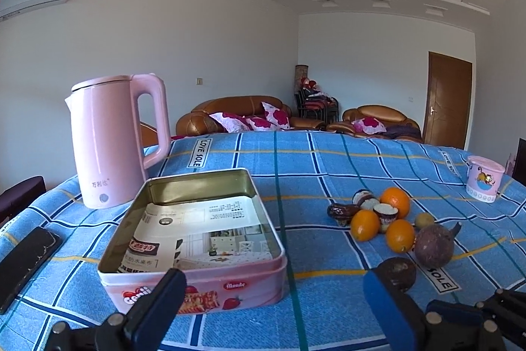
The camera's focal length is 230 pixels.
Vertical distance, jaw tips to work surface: 5.9 centimeters
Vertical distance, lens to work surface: 15.2 centimeters
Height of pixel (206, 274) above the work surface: 4.1 centimeters
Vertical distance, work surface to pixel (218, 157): 2.6 centimeters
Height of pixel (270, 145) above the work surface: 3.9 centimeters
